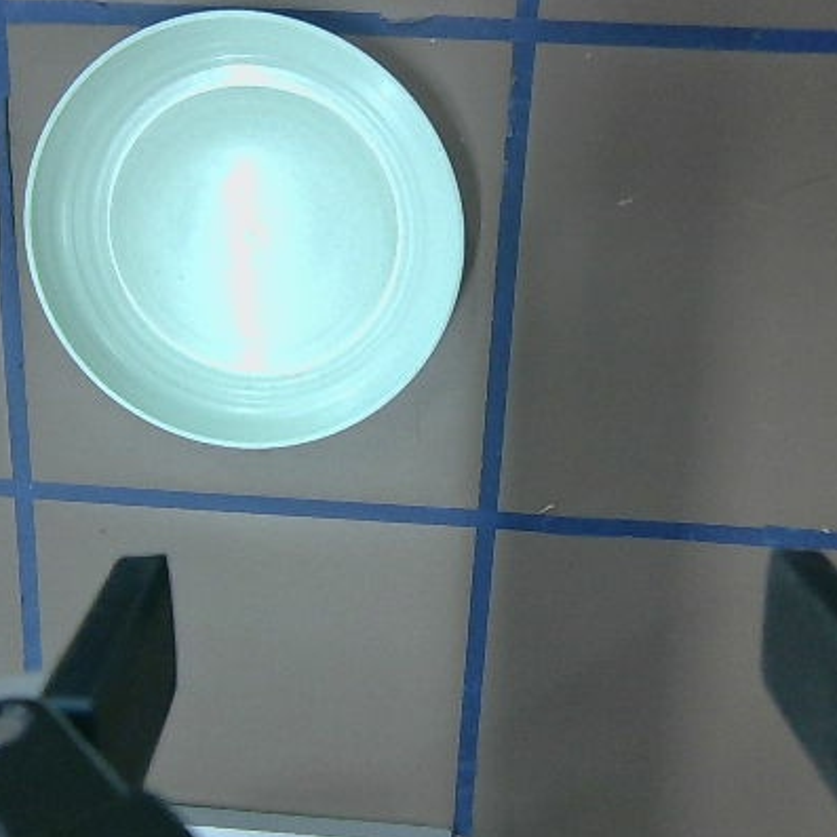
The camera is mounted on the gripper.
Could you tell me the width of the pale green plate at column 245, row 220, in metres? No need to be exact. Roughly 0.20 m.
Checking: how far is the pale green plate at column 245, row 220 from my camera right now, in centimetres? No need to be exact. Roughly 45 cm.
